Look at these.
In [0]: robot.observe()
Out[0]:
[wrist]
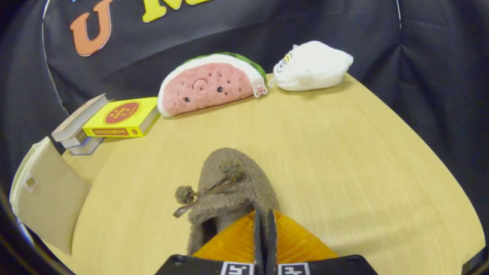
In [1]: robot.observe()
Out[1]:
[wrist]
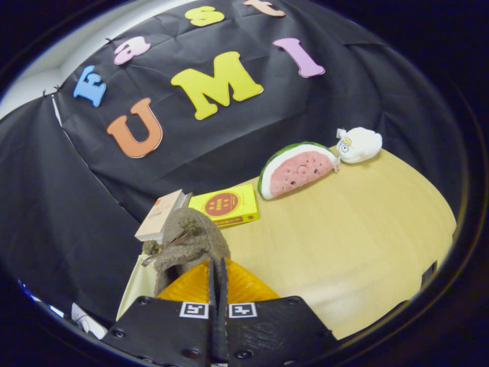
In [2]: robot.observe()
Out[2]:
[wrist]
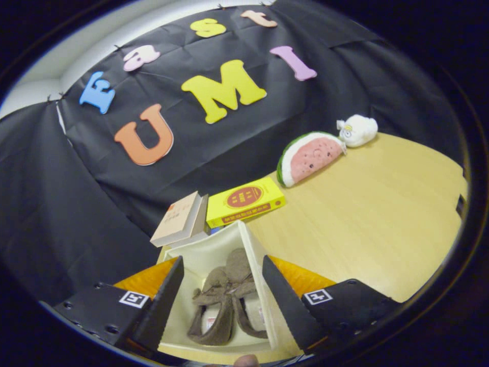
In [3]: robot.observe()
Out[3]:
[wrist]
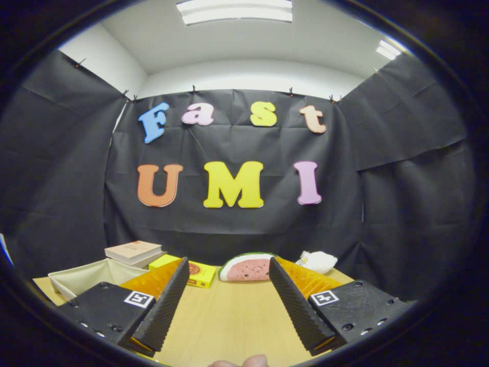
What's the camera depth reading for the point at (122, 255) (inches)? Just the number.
19.1
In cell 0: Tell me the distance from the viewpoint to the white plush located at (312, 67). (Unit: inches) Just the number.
15.3
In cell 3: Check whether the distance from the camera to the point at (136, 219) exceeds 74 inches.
no
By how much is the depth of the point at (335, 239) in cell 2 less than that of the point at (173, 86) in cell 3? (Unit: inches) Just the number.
36.0
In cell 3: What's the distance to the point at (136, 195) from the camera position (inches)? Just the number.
36.7
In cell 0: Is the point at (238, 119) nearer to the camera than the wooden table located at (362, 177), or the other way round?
wooden table located at (362, 177)
